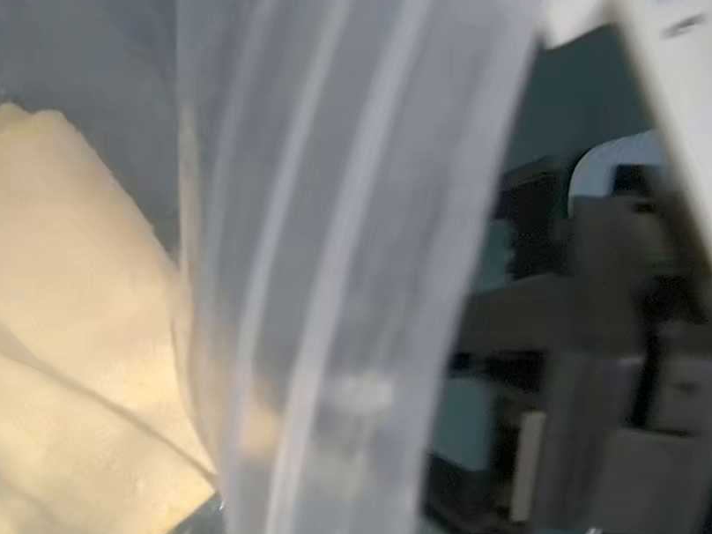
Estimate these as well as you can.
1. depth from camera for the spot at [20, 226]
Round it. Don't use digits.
Twenty centimetres
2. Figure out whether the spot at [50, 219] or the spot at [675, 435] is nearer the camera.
The spot at [675, 435]
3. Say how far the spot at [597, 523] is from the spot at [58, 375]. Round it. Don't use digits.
Seventeen centimetres
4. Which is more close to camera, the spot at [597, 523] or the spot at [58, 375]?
The spot at [597, 523]
